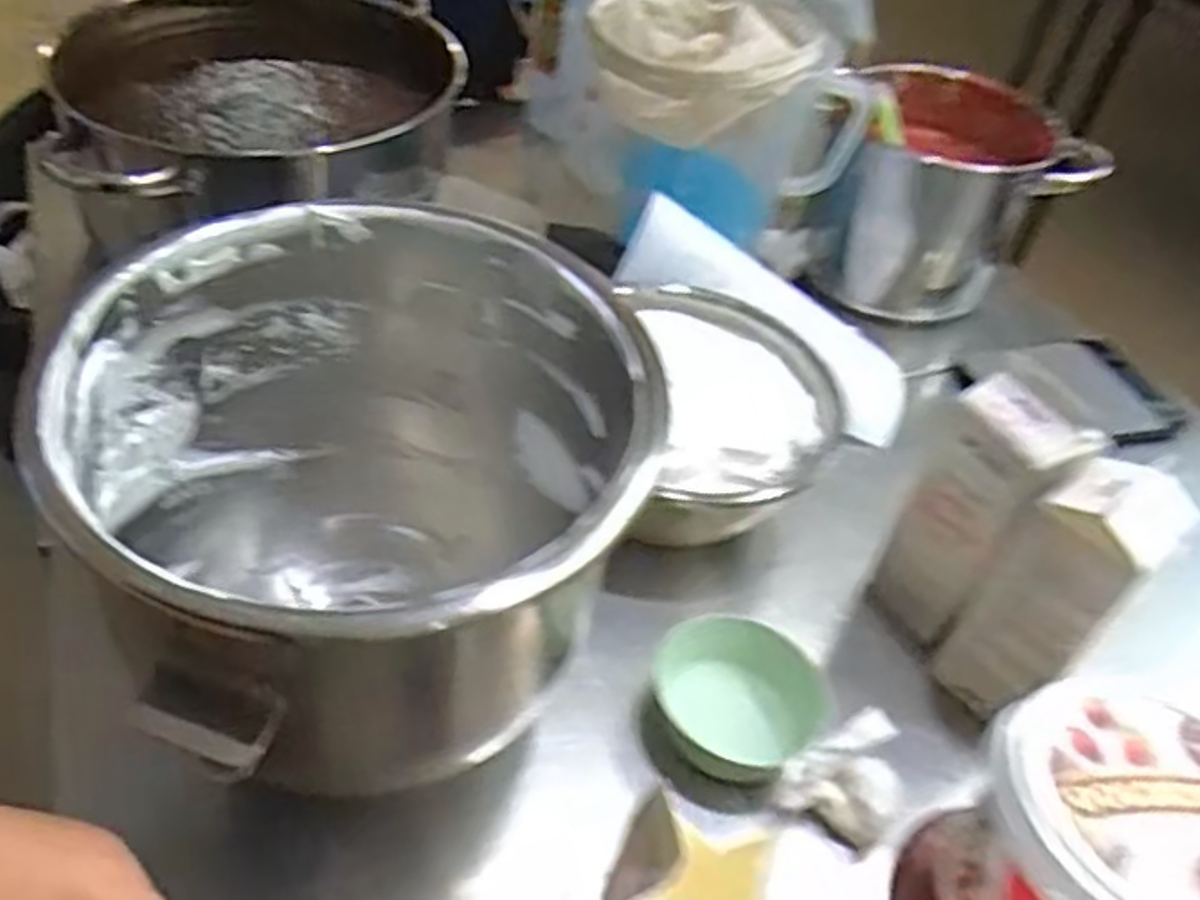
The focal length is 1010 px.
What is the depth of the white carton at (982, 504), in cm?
74.1
